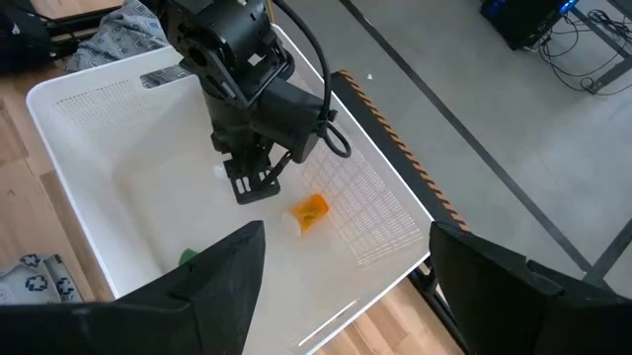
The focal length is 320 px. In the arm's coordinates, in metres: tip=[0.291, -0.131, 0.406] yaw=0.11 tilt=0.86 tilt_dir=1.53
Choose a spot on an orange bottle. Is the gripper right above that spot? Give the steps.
Orange bottle: pixel (311, 213)
Where the gripper would land: (281, 322)
Offset right in the picture ≈ 0.037 m
Offset up in the picture ≈ 0.163 m
Picture right, in the arm's axes = (cos(yaw), sin(yaw)) = (cos(0.11), sin(0.11)) = (0.994, 0.110)
Picture up, in the arm's axes = (-sin(yaw), cos(yaw)) = (-0.110, 0.994)
Move = offset right × picture right + offset up × picture up = 0.037 × (0.994, 0.110) + 0.163 × (-0.110, 0.994) = (0.019, 0.166) m
New position = tip + move = (0.291, -0.131) + (0.019, 0.166) = (0.310, 0.035) m
Length of the move = √(0.019² + 0.166²) = 0.167 m
Lined up (within 0.02 m)? 0.167 ≥ 0.02, so no
